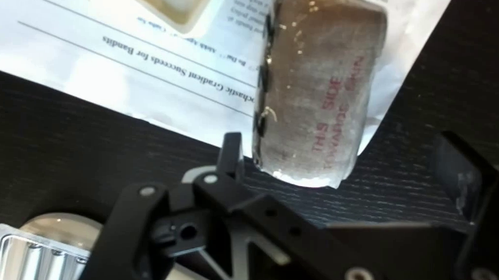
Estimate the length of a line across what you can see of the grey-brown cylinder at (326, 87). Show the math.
True size: about 4.8 cm
Edges: (258, 78), (370, 94)
Size in the image = sqrt((370 - 258)^2 + (94 - 78)^2) = 113 px
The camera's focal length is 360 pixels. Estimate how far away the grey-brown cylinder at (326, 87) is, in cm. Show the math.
Distance = focal length * true size / size in the image = 360 * 4.8 / 113 = 15.3 cm
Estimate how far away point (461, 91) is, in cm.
19.1
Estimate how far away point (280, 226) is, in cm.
8.8
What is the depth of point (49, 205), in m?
0.221
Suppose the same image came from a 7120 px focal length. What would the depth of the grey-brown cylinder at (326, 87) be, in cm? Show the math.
Distance = focal length * true size / size in the image = 7120 * 4.8 / 113 = 302.4 cm
